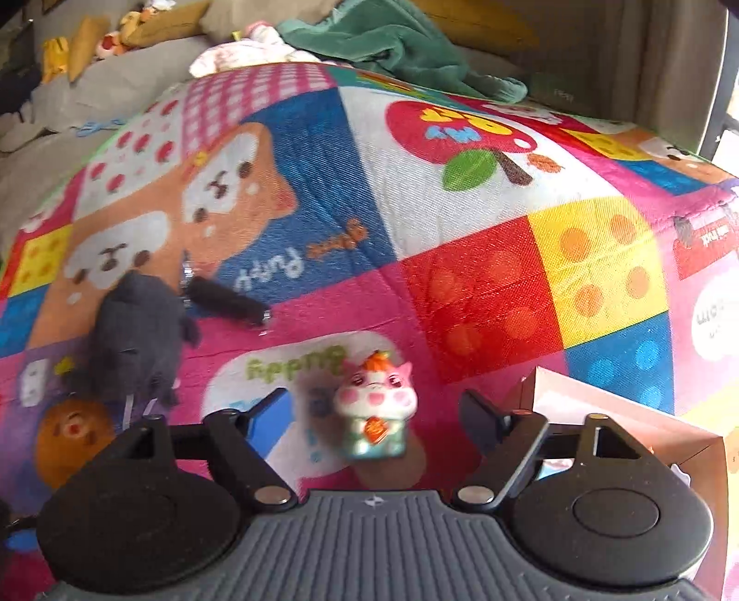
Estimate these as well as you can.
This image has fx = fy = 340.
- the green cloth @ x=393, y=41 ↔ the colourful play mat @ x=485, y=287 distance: 58.4 cm.
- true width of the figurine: 5.0 cm.
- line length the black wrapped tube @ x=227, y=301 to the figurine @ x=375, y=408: 14.6 cm.
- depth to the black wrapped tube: 25.3 cm.
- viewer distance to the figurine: 19.3 cm.
